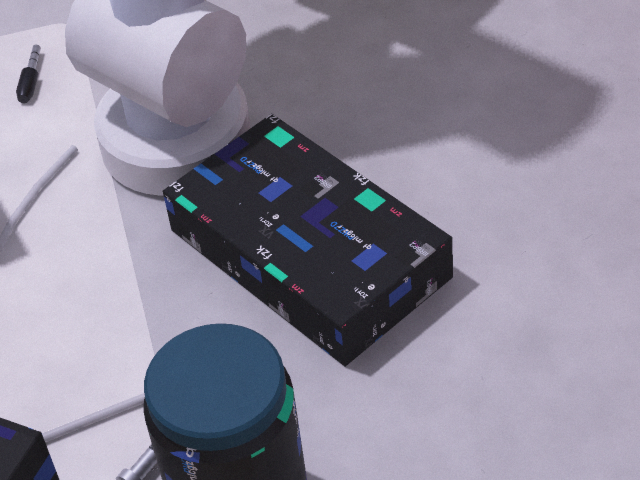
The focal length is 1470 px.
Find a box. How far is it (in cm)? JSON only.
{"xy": [310, 237], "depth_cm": 92.6}
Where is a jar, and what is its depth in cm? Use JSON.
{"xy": [222, 408], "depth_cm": 73.7}
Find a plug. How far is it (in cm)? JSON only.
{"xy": [28, 77], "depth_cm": 109.0}
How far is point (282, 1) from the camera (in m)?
1.146
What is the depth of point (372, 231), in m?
0.926
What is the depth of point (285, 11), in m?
1.138
